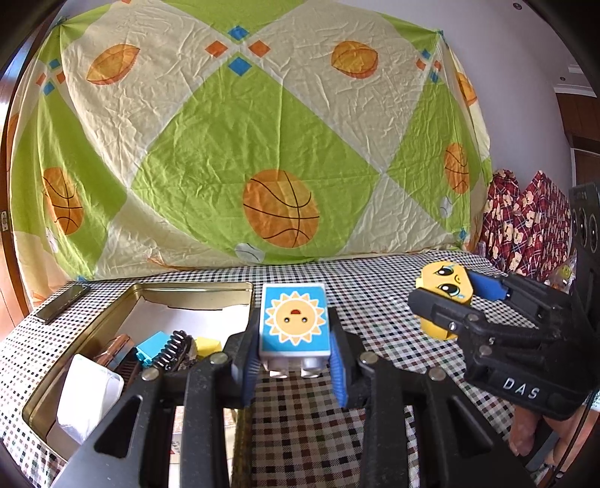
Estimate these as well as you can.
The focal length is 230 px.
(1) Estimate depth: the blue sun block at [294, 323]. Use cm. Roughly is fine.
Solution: 10 centimetres.
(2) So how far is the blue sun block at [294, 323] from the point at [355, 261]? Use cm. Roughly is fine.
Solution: 45 centimetres.
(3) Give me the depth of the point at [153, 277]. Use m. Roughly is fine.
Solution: 0.44 metres.
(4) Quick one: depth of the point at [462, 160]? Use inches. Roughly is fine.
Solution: 20 inches.
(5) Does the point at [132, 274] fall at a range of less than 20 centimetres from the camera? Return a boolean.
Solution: False
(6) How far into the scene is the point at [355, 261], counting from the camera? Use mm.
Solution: 529 millimetres.
